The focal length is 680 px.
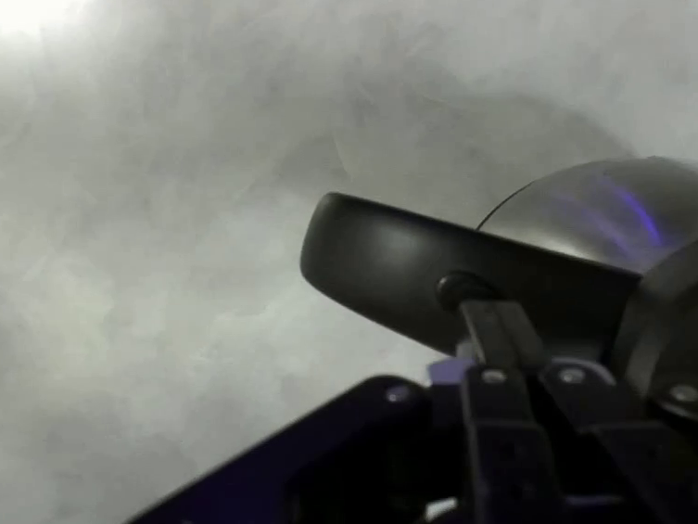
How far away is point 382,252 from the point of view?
21.6cm

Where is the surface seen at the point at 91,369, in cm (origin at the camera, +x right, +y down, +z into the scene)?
(-17.5, 7.4, 47.1)

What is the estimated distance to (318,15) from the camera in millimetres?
436

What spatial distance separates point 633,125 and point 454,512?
0.374 meters

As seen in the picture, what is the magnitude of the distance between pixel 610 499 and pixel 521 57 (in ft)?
1.208

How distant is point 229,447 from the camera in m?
0.457

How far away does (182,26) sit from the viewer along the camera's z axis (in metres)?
0.449

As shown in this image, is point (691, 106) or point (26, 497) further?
point (26, 497)

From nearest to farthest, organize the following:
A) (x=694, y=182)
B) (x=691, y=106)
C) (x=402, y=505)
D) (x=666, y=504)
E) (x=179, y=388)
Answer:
1. (x=666, y=504)
2. (x=402, y=505)
3. (x=694, y=182)
4. (x=691, y=106)
5. (x=179, y=388)

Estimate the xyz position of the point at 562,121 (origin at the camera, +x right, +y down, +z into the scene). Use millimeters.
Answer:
(132, -87, 417)

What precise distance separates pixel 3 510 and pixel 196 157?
28.5cm

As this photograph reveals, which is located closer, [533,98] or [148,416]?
[533,98]

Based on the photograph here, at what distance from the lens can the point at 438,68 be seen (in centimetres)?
42.6

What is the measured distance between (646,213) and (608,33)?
23.0 cm

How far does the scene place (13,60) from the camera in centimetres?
47.0

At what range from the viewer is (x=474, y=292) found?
194 mm

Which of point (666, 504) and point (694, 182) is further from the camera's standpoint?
point (694, 182)

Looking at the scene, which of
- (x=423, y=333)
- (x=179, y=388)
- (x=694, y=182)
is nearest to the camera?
(x=423, y=333)

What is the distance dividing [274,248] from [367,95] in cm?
11.4

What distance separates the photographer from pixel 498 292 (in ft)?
0.635

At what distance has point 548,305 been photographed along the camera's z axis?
0.188 metres

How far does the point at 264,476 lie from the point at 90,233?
1.330 feet

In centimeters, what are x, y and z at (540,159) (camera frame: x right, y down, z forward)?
(12.0, -6.4, 42.0)
